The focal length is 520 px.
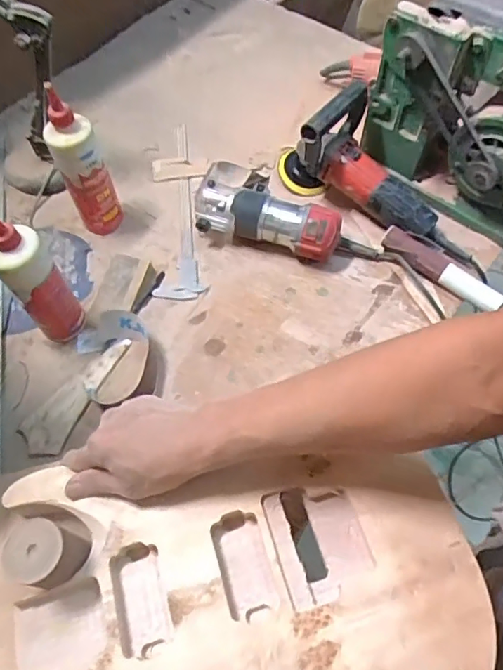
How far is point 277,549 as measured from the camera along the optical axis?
434mm

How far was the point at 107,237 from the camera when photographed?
0.810 metres

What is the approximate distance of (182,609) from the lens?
410 millimetres

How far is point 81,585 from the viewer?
436mm

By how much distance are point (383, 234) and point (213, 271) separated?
0.267 m

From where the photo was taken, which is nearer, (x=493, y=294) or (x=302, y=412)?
(x=302, y=412)

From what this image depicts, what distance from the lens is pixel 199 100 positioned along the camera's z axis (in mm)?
1040

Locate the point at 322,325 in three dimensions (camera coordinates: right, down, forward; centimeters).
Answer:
(10.1, -1.4, 73.7)

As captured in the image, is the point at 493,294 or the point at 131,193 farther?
the point at 131,193

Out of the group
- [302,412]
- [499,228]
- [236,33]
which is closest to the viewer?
[302,412]

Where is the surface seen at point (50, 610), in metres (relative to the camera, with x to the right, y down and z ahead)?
(-0.167, 0.228, 0.428)

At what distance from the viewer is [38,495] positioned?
46.4 cm

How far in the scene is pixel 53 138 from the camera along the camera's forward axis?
2.205 ft

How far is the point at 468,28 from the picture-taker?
0.634 meters

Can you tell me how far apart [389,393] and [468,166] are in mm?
520

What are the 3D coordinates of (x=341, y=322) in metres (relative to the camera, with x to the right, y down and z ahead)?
(0.129, -0.018, 0.738)

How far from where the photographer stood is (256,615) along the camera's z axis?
0.426 metres

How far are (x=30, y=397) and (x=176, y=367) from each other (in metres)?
0.198

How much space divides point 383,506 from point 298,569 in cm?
8.9

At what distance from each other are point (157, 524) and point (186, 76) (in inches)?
35.49

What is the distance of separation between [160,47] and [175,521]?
0.954m

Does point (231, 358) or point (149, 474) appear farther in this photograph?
point (231, 358)

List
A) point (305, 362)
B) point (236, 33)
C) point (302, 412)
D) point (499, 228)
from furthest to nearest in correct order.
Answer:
point (236, 33) → point (499, 228) → point (305, 362) → point (302, 412)
